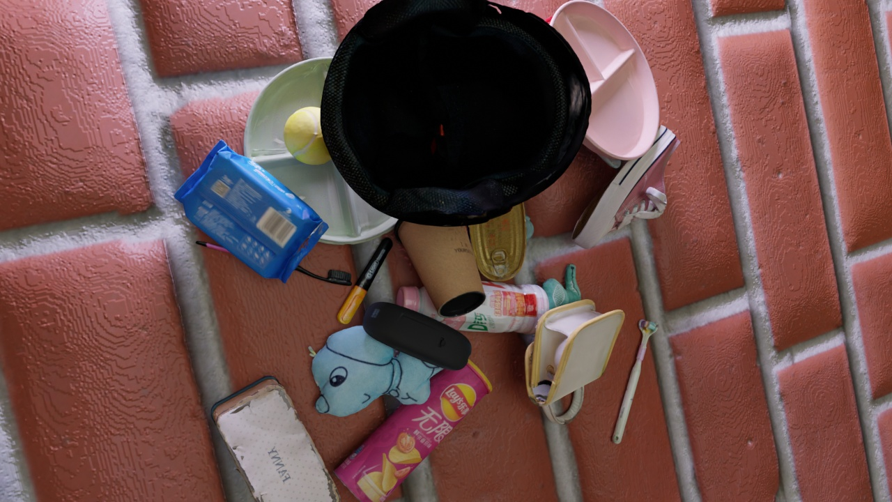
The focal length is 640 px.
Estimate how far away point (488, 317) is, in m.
0.801
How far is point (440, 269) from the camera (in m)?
0.734
